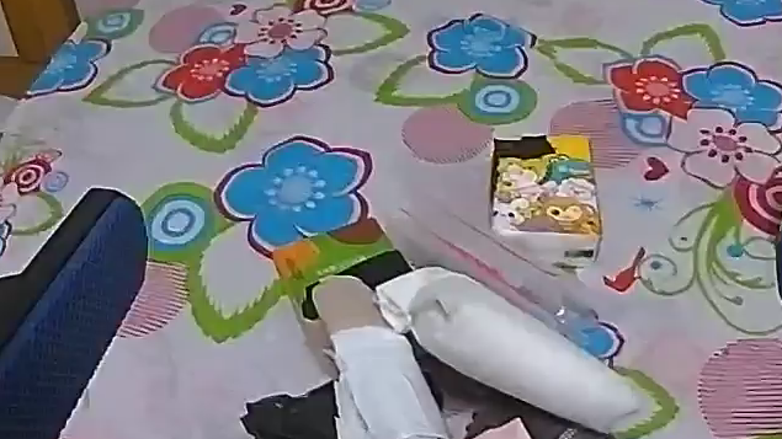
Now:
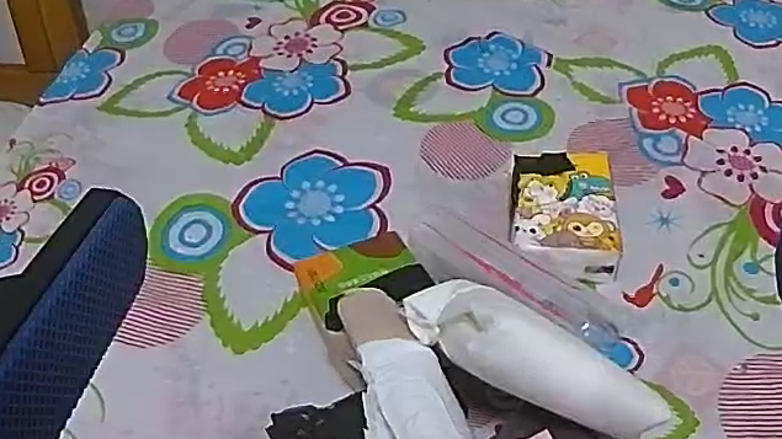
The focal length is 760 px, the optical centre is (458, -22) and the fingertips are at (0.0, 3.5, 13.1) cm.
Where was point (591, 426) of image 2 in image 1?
[562, 414]
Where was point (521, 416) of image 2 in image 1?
[493, 404]
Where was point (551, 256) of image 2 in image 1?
[528, 241]
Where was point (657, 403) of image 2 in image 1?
[632, 391]
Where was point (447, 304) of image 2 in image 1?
[418, 291]
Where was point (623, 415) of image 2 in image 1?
[597, 403]
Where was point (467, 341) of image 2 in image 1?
[435, 330]
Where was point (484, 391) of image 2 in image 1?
[458, 379]
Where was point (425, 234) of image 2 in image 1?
[403, 220]
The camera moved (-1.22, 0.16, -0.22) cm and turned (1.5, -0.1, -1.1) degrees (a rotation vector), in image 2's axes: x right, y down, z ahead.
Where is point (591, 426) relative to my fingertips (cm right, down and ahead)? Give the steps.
In image 1: (562, 414)
Lens distortion: too large to triangulate
Depth ≈ 22.3 cm
Right of the camera ≈ 4.5 cm
Down from the camera ≈ 15.2 cm
From the fingertips = (right, down, depth) - fingertips = (4.5, 15.2, 22.3) - (0.0, 3.5, 13.1) = (4.5, 11.7, 9.2) cm
Is that point where the fingertips would close? no
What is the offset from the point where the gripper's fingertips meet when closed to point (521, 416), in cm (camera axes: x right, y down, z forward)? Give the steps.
In image 1: (493, 404)
Lens distortion: too large to triangulate
Depth ≈ 26.2 cm
Right of the camera ≈ 2.5 cm
Down from the camera ≈ 17.2 cm
From the fingertips = (right, down, depth) - fingertips = (2.5, 17.2, 26.2) - (0.0, 3.5, 13.1) = (2.5, 13.7, 13.1) cm
Is that point where the fingertips would close? no
